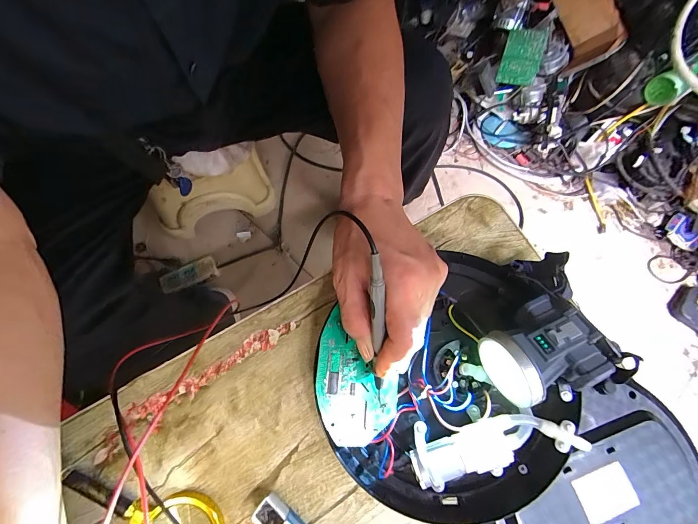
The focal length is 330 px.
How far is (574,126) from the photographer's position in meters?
0.907

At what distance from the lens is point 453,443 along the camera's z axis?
0.887 feet

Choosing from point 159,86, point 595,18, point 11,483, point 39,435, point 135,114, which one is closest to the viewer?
point 11,483

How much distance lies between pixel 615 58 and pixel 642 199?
1.171 ft

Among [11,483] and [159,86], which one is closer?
[11,483]

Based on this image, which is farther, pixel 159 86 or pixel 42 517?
pixel 159 86

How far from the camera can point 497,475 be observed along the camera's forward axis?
0.916 feet

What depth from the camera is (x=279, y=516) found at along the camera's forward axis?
0.282 metres

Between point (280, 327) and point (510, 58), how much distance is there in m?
0.941

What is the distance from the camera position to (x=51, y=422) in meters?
0.250

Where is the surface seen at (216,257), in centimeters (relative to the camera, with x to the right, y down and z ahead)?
(-34.3, -1.3, 85.8)

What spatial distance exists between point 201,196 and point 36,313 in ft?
1.757

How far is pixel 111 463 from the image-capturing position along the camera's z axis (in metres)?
0.301

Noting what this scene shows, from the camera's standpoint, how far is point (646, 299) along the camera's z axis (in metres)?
0.873

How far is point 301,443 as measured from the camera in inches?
12.31

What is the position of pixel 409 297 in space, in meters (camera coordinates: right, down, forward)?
(0.041, 0.024, 0.227)

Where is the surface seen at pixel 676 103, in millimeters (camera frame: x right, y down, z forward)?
(764, -369, 776)

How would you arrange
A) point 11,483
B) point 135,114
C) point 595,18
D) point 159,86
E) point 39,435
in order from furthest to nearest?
point 595,18 > point 135,114 > point 159,86 > point 39,435 > point 11,483

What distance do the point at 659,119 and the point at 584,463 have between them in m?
0.939

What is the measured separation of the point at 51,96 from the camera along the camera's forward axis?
0.274 metres

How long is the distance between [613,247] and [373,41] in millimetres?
904

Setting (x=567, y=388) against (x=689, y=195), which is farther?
(x=689, y=195)

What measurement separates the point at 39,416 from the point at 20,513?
5.9 cm
